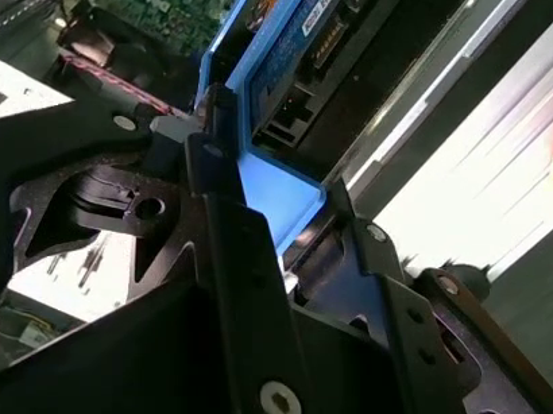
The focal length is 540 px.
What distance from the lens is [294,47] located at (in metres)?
0.137

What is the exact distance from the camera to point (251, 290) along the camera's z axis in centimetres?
8.2

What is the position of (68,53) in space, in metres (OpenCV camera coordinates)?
(-0.120, -0.088, 0.293)

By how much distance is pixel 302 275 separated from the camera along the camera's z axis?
0.448 feet

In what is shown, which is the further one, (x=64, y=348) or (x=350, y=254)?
(x=350, y=254)

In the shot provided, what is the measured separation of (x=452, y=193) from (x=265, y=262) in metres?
0.488

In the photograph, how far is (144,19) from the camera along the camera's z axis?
16.45 inches

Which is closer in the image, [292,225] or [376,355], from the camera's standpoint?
[376,355]

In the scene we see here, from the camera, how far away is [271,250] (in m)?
0.093

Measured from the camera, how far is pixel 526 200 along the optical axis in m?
0.552

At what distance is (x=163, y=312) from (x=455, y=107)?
0.859ft

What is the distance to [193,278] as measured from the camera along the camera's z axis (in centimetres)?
8.9

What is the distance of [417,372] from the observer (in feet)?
0.287

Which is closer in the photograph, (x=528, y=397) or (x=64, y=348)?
(x=64, y=348)

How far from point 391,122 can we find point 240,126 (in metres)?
0.200

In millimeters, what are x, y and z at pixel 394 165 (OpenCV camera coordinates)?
(70, -25, 324)

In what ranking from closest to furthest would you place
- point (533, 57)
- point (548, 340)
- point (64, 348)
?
point (64, 348), point (533, 57), point (548, 340)

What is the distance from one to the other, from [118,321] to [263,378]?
0.85 inches

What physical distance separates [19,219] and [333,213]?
0.253 ft

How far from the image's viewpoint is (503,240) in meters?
0.580

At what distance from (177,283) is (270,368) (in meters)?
0.023

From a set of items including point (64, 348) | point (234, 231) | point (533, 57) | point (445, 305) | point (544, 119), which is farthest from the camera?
point (544, 119)

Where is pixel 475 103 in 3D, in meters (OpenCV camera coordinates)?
(0.109, -0.057, 0.301)
